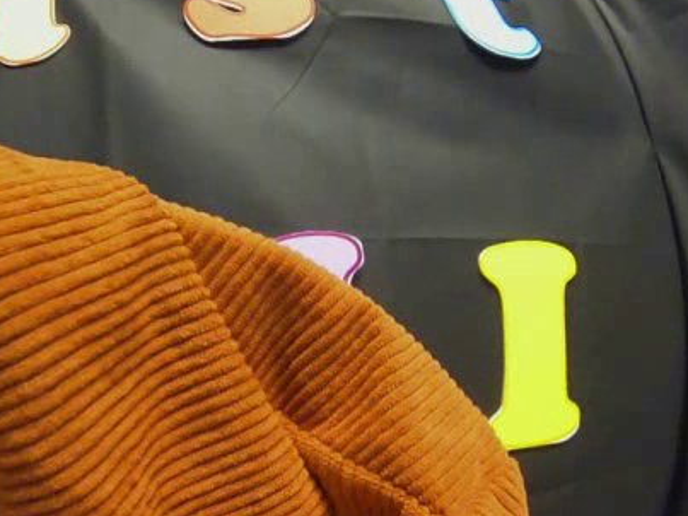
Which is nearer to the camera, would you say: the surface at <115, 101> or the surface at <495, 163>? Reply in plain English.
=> It's the surface at <115, 101>.
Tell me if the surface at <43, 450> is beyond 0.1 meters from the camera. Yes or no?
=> No
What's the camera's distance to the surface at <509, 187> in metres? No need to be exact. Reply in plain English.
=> Its depth is about 0.74 meters.
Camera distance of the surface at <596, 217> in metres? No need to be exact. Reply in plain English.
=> 0.77 meters.
